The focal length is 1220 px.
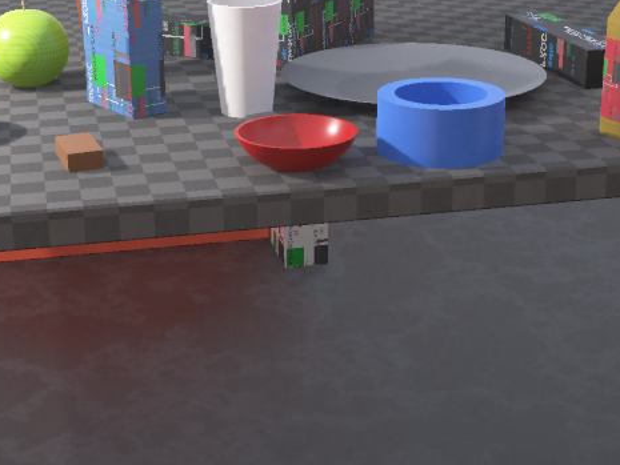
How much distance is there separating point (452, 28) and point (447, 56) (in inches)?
8.29

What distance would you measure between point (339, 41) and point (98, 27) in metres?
0.34

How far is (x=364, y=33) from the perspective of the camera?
1.41 meters

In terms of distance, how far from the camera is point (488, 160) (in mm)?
974

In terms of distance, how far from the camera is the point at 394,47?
1.29 meters

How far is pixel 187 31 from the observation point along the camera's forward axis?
4.347 ft

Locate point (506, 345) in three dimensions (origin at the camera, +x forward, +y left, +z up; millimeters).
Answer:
(2260, -361, -208)

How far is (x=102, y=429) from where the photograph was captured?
1.98 m

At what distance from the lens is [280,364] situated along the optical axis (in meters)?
2.19

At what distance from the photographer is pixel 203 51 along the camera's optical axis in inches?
52.17

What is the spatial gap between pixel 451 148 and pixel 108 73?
0.35 metres

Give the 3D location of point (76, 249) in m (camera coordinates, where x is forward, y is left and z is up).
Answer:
(2.672, 0.513, -0.038)

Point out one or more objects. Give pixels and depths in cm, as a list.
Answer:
- box [558,47]: 123.6 cm
- bowl [296,136]: 100.5 cm

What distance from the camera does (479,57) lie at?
1.26 meters

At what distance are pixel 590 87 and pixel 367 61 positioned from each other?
229 mm
